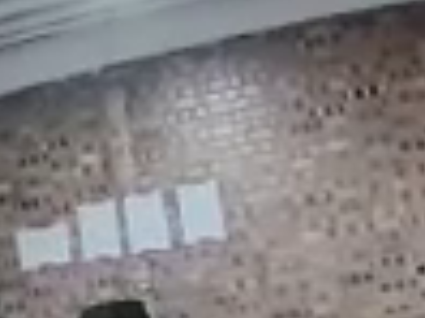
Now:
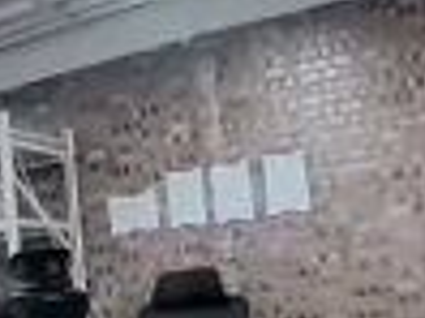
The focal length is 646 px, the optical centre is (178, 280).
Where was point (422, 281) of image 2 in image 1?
[339, 303]
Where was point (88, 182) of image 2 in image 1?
out of view
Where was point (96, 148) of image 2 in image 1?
[2, 181]
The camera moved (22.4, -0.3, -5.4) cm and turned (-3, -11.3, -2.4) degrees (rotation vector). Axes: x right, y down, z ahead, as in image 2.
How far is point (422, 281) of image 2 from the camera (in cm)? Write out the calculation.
In image 1: (339, 303)
Lens distortion: too large to triangulate
Depth by eye ≈ 291.3 cm
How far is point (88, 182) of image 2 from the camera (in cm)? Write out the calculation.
In image 1: out of view, so can't triangulate
Depth by eye ≈ 365.1 cm
